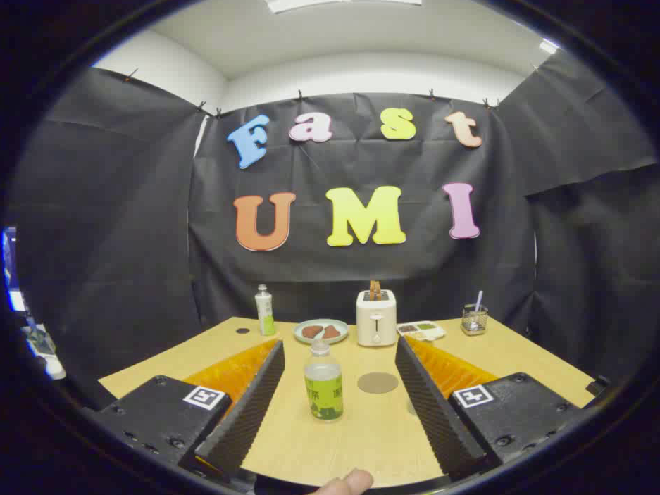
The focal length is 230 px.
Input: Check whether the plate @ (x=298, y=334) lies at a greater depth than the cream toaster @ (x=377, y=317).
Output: Yes
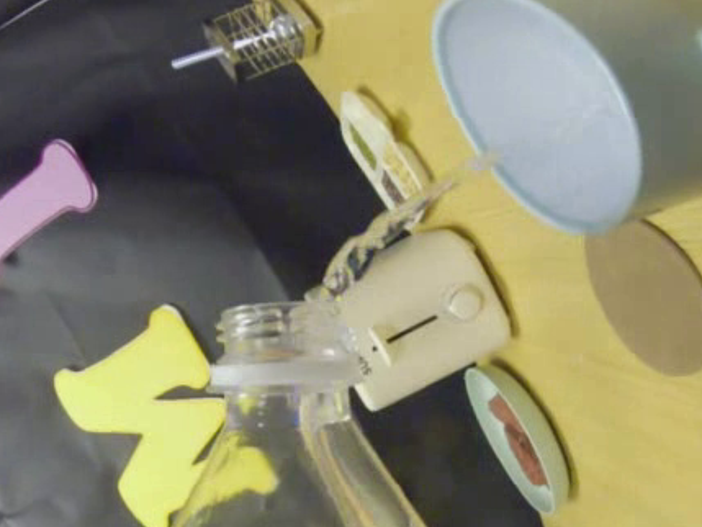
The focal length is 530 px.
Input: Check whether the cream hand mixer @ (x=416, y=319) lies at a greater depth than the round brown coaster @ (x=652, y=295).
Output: Yes
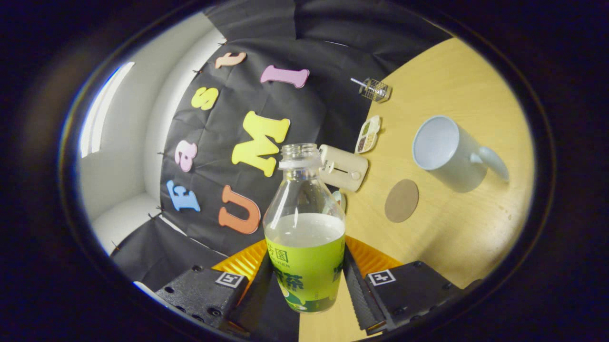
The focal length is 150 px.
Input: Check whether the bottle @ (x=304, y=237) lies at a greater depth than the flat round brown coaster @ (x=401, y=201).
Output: No
